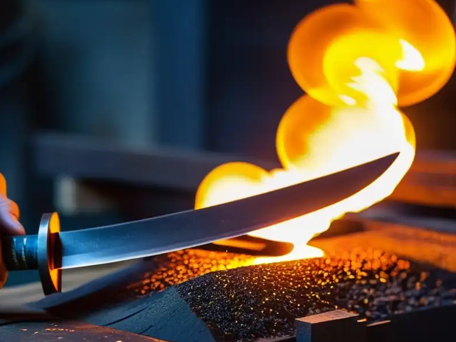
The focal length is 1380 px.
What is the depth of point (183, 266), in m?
1.13
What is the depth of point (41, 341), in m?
1.01
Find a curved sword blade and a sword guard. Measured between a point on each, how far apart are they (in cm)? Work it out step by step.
Curved sword blade: pixel (212, 219), depth ≈ 106.7 cm
Sword guard: pixel (37, 253), depth ≈ 107.5 cm
Gap across the image ≈ 13.9 cm
Depth gap = 107.5 - 106.7 = 0.8 cm
Straight-line distance = √(gap across the image² + depth gap²) = √(13.9² + 0.8²) = 13.9 cm
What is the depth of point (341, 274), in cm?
111.2
